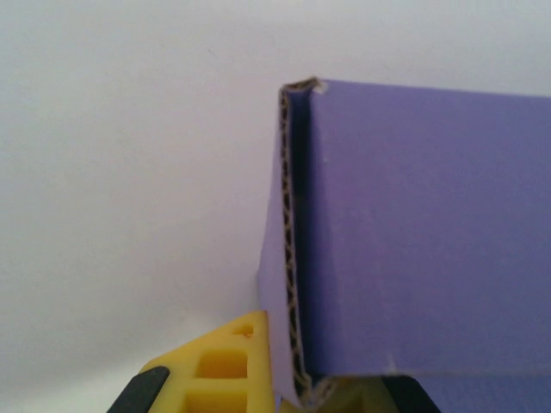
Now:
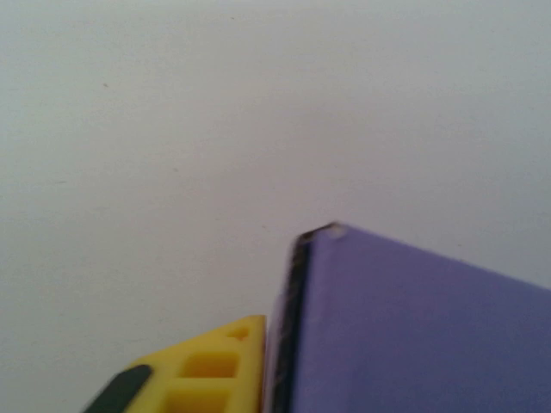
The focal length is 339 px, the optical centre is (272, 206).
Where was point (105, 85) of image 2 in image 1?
out of view
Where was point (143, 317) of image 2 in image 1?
[94, 139]
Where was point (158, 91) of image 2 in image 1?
out of view
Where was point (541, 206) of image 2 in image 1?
[442, 35]
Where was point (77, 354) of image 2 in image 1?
[29, 178]
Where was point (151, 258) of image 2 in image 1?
[90, 83]
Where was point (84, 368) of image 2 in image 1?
[42, 190]
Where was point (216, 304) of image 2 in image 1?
[168, 123]
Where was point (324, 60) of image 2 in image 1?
out of view
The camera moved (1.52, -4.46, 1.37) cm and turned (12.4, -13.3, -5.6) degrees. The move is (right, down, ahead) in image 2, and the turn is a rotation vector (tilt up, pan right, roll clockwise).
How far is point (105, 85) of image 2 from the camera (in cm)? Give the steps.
In image 1: out of view, so can't triangulate
Depth ≈ 16.9 cm
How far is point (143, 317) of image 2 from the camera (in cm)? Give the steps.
In image 1: (94, 139)
Lens distortion: small
With the camera's turn undone = (94, 139) rotated by (-12.4, 13.3, 5.6) degrees = (191, 204)
Disparity in y = 204 − 317 = -113 px
Pixels from centre = 204 − 206 = -2 px
Depth = (focal length × move down − pixels from centre × move ahead) / disparity = (339 × (-4.46) − (-2) × 1.37) / (-113) = (-1511.94 − (-2.74)) / (-113) = -1509.2 / (-113) = 13.4 cm
